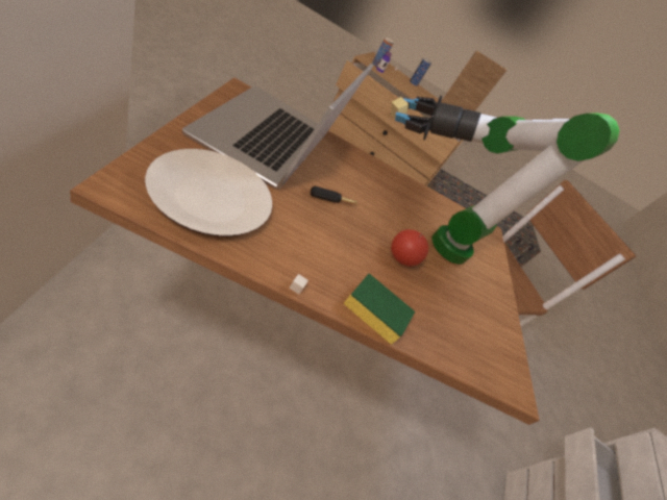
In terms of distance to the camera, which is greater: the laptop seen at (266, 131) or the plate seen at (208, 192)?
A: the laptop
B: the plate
A

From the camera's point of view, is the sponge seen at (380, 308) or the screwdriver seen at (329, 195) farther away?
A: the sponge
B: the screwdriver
B

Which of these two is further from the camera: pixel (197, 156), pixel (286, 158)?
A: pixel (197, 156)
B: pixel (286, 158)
B

